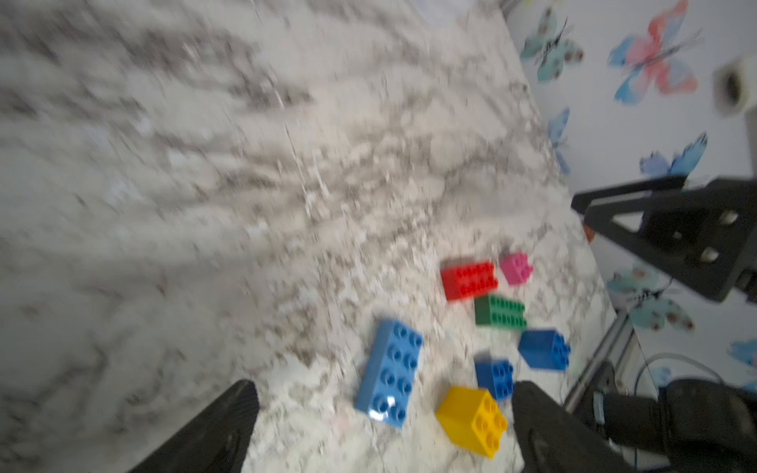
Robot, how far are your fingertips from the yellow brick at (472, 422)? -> My estimate: 153 mm.
